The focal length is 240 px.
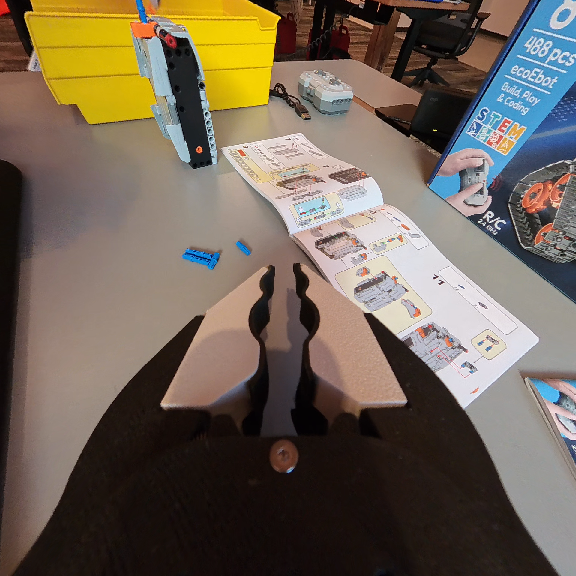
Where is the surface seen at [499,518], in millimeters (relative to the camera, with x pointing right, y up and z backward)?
(39, -43, -45)

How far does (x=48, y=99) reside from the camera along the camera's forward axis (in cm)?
35.0

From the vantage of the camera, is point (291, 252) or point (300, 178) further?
point (300, 178)

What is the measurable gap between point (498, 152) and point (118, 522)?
1.122 ft

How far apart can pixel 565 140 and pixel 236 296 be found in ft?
0.92

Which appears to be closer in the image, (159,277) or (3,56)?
(159,277)

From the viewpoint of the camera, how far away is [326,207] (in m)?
0.25

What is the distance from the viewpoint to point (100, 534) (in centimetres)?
4.1

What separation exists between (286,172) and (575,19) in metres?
0.24

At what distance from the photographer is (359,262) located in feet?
0.71

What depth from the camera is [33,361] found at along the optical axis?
15.2cm

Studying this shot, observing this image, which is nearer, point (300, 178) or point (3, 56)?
point (300, 178)

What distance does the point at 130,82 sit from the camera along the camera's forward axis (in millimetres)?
303

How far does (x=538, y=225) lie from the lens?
22.2cm

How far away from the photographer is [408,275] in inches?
8.56

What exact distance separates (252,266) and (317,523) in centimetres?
18.4

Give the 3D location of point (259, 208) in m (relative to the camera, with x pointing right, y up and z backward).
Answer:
(-0.030, 0.085, -0.257)
